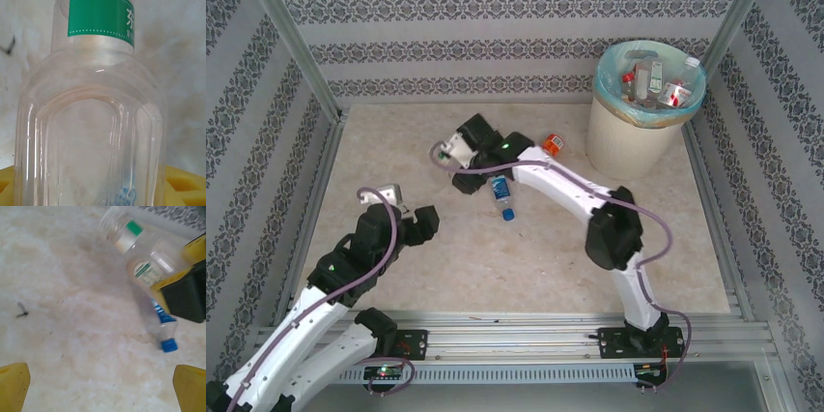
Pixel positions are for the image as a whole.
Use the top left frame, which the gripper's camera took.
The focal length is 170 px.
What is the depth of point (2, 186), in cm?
7.2
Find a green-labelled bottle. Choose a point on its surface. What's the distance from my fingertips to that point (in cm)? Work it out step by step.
Where the fingertips would meet: at (85, 168), depth ~ 9.3 cm
Green-labelled bottle: at (90, 128), depth ~ 25.3 cm
Forward = object depth - fingertip depth = 25.3 - 9.3 = 16.0 cm
Right of the fingertips ~ 0.9 cm
Down from the fingertips ~ 0.1 cm
Distance = sqrt(forward**2 + right**2 + down**2) = sqrt(16.0**2 + 0.9**2 + 0.1**2) = 16.0 cm
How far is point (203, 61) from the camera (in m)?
0.29
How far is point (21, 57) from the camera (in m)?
0.27
